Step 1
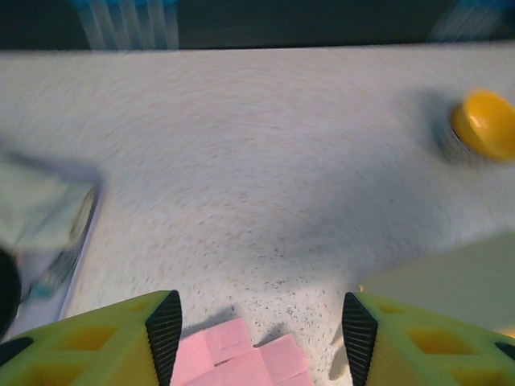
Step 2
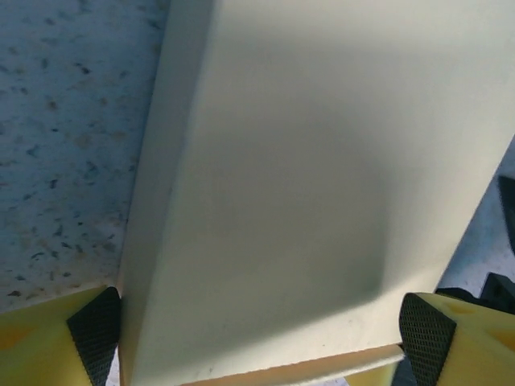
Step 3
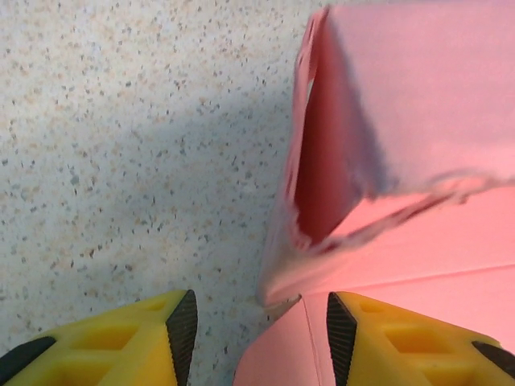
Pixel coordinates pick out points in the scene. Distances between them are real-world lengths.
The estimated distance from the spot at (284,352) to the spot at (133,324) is 8 cm.
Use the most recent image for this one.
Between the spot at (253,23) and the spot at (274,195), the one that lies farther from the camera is the spot at (253,23).
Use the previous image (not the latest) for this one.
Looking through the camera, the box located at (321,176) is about 8 cm away.
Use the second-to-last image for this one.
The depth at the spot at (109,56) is 8 cm.
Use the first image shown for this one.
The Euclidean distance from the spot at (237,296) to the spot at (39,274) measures 21 cm.
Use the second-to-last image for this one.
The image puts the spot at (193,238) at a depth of 7 cm.
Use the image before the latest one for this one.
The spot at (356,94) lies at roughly 8 cm from the camera.
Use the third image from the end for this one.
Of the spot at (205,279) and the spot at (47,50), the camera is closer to the spot at (205,279).
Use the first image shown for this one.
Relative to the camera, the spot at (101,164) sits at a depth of 40 cm.
